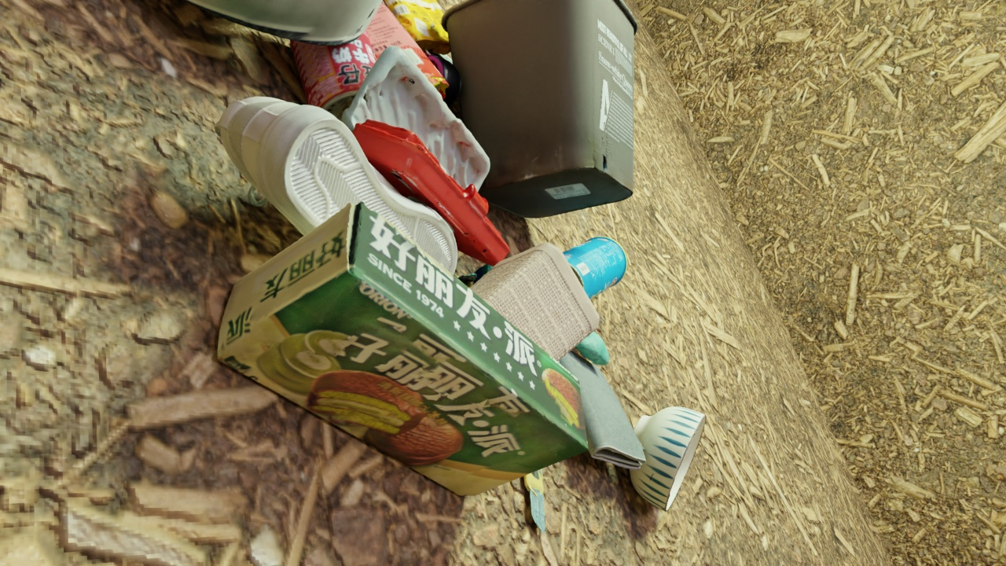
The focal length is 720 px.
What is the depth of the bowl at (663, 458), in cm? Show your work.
Endpoints: (685, 407), (649, 502)
Physical size ≈ 11.5 cm
Apparent size = √((685 - 649)² + (502 - 407)²) = 102 px
Distance = focal length × physical size / apparent size = 720 × 11.5 / 102 = 81.2 cm
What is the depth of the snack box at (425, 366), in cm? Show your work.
Endpoints: (262, 267), (584, 450)
Physical size ≈ 24.6 cm
Apparent size = √((584 - 262)² + (450 - 267)²) = 370 px
Distance = focal length × physical size / apparent size = 720 × 24.6 / 370 = 47.9 cm
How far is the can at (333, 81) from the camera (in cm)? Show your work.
Endpoints: (293, 57), (375, 57)
Physical size ≈ 7.0 cm
Apparent size = 375 - 293 = 82 px
Distance = focal length × physical size / apparent size = 720 × 7.0 / 82 = 61.5 cm
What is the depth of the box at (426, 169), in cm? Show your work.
Endpoints: (368, 72), (502, 259)
Physical size ≈ 19.9 cm
Apparent size = √((502 - 368)² + (259 - 72)²) = 230 px
Distance = focal length × physical size / apparent size = 720 × 19.9 / 230 = 62.3 cm
